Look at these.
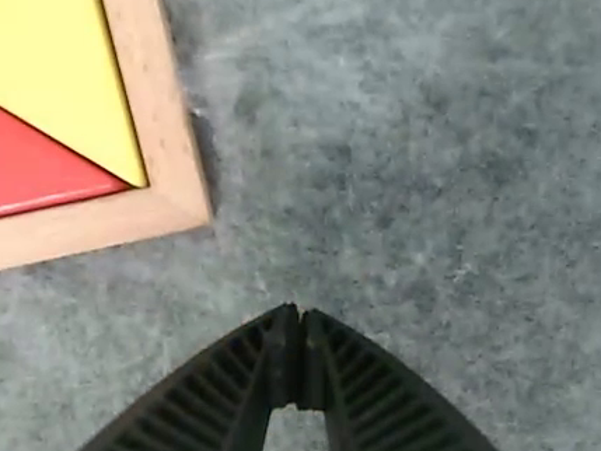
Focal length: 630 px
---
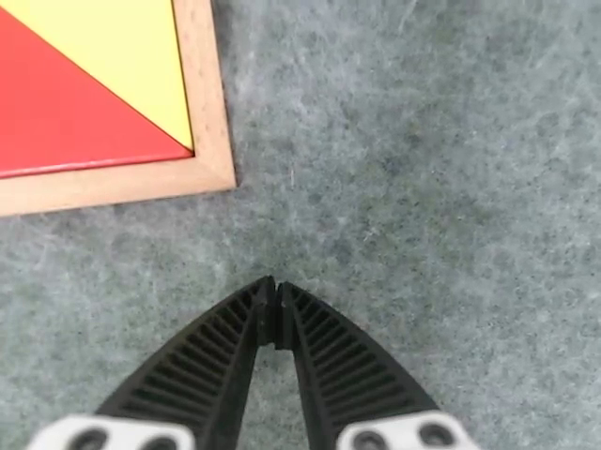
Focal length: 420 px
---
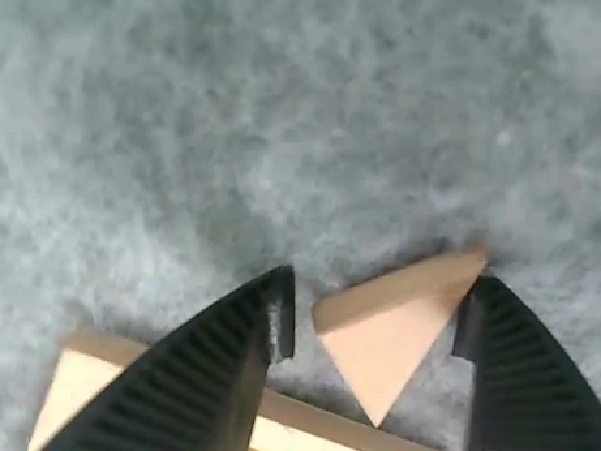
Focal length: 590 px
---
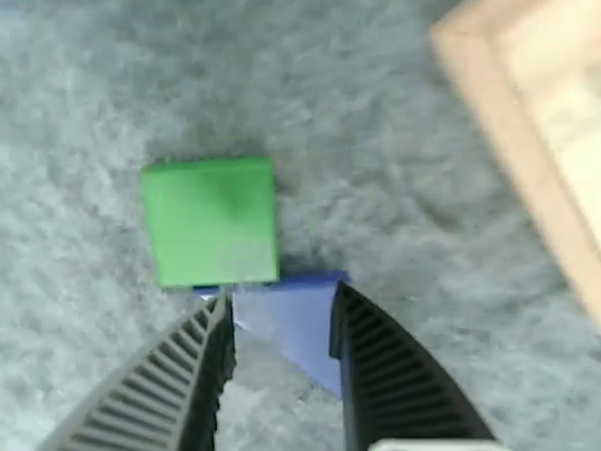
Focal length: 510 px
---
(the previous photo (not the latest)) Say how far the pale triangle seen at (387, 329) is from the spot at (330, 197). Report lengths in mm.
roughly 27 mm
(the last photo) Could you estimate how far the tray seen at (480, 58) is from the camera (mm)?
roughly 130 mm
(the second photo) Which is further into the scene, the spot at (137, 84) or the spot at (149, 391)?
the spot at (137, 84)
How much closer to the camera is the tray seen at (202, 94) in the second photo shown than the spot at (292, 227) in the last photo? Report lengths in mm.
38 mm
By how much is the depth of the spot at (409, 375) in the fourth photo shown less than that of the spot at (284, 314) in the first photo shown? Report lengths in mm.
26 mm
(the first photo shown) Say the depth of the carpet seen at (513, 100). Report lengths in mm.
roughly 134 mm
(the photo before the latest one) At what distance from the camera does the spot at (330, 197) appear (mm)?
roughly 108 mm
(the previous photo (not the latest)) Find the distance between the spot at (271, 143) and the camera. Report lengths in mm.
roughly 104 mm
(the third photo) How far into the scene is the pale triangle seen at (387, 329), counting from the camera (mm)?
roughly 111 mm
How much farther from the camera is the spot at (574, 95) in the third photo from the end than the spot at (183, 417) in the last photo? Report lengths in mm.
57 mm
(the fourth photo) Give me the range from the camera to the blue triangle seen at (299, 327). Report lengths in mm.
roughly 160 mm
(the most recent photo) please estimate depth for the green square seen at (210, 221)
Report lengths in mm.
roughly 143 mm
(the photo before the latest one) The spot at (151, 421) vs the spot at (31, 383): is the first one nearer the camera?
yes
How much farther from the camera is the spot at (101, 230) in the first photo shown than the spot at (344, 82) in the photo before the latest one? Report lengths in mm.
31 mm
